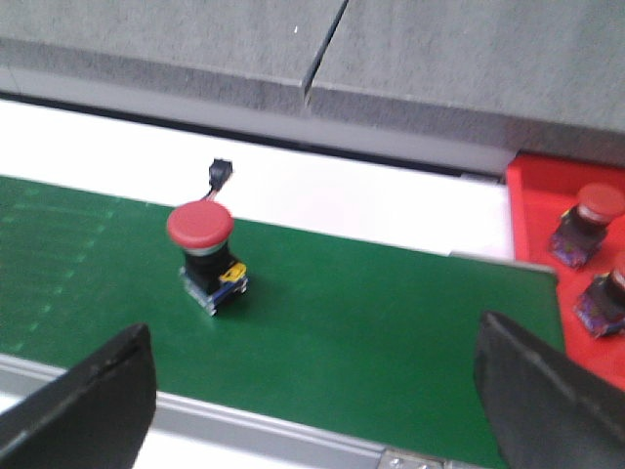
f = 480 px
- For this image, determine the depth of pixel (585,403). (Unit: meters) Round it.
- 0.07 m
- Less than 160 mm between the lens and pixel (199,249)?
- no
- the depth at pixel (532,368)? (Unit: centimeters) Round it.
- 9 cm
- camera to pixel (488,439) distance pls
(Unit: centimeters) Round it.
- 27 cm
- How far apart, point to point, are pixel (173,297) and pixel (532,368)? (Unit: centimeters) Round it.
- 28 cm
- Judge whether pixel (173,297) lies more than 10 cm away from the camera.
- yes
